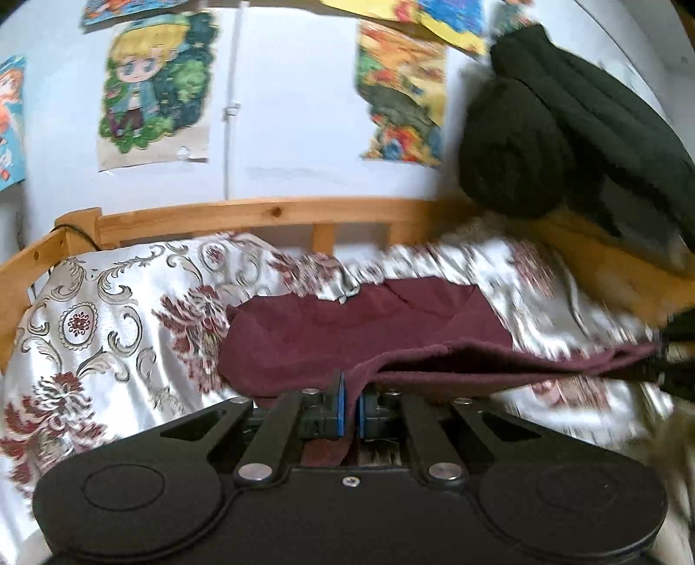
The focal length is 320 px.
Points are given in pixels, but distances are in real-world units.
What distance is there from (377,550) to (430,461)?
0.088 feet

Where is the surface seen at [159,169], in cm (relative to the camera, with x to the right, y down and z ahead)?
(-41.8, -28.2, 56.9)

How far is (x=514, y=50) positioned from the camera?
540 mm

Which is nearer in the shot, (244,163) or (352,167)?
(244,163)

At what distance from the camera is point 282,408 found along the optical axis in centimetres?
9.1

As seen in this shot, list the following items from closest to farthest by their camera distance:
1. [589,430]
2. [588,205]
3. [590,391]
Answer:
[589,430], [590,391], [588,205]

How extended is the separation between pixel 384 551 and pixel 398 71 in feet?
2.961

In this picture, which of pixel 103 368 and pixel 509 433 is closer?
pixel 509 433

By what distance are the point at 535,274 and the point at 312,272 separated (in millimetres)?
501

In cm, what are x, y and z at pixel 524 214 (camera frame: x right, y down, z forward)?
(36.8, -18.6, 62.1)

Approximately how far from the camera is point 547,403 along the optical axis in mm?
417

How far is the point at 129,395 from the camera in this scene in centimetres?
28.5

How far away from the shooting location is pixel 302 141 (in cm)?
68.2

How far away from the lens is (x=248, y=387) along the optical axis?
383 millimetres

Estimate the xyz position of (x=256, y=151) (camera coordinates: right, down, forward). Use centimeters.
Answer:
(-21.8, -33.3, 65.0)

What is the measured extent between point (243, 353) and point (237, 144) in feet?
1.548

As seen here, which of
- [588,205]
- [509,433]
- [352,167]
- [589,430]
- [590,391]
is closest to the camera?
[509,433]

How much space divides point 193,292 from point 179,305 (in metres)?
0.046

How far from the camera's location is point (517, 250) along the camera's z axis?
26.98 inches

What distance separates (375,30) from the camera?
61.2cm

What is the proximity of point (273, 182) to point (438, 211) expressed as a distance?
423mm

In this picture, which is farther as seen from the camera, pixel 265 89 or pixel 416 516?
pixel 265 89

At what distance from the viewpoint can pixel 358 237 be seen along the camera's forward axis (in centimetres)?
78.4
